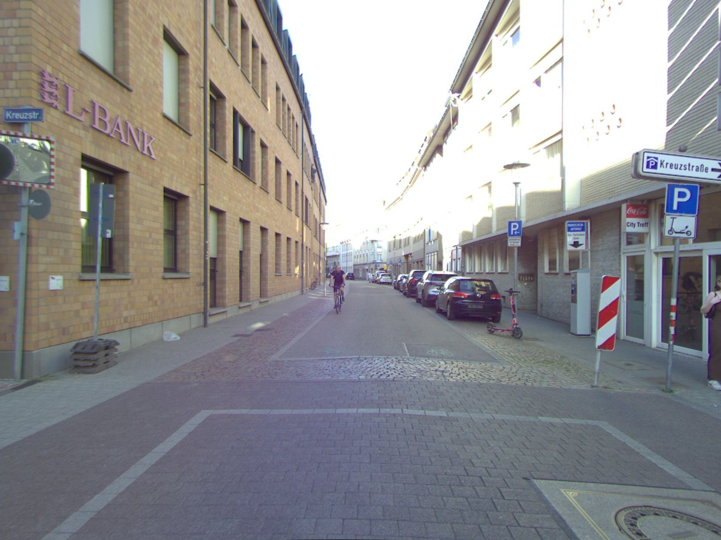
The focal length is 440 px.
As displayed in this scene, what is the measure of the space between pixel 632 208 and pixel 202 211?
10.8 m

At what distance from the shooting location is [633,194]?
966 centimetres

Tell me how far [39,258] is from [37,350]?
135 centimetres

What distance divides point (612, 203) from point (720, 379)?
555 centimetres

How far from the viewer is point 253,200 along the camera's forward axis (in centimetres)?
1865

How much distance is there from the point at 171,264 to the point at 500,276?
14.8m

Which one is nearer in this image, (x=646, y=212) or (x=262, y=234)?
(x=646, y=212)

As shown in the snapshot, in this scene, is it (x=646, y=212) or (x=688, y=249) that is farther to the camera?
(x=646, y=212)

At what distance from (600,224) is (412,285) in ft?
52.6

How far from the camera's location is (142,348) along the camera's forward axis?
8741mm

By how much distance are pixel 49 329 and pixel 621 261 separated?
11848mm

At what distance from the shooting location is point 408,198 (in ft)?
185

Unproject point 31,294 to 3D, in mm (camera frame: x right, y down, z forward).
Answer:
(-4911, 357, 6399)

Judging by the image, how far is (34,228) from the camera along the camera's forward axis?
643 cm

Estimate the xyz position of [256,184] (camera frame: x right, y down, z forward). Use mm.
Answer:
(-4568, -3582, 19201)

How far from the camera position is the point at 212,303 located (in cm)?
1484

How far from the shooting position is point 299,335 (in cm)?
1025

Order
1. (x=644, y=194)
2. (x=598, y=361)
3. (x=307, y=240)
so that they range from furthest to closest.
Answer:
(x=307, y=240), (x=644, y=194), (x=598, y=361)

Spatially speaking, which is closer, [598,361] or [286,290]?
[598,361]

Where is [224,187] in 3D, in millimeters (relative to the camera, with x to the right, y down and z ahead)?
(-4681, -2716, 15066)

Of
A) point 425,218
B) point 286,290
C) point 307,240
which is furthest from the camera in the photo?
point 425,218

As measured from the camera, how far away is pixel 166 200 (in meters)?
11.9

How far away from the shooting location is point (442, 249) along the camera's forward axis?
34158 mm
